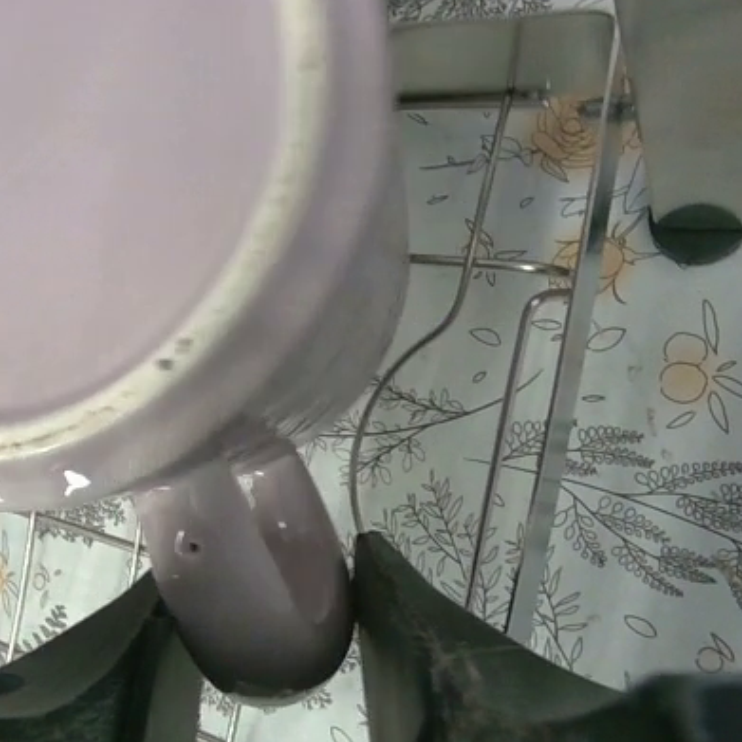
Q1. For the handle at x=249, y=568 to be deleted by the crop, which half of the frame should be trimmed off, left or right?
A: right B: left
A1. B

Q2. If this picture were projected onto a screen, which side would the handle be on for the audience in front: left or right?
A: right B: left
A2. B

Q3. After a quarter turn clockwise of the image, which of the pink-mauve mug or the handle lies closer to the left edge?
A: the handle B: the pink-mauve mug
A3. A

